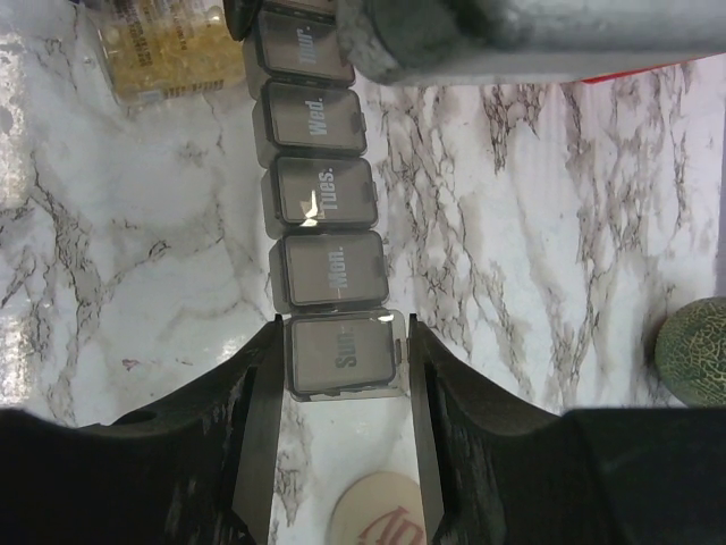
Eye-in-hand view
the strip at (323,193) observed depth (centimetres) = 16.3
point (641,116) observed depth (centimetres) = 44.1
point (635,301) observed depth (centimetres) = 44.7
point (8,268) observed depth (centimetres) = 23.4
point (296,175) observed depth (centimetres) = 16.1
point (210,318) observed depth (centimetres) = 27.8
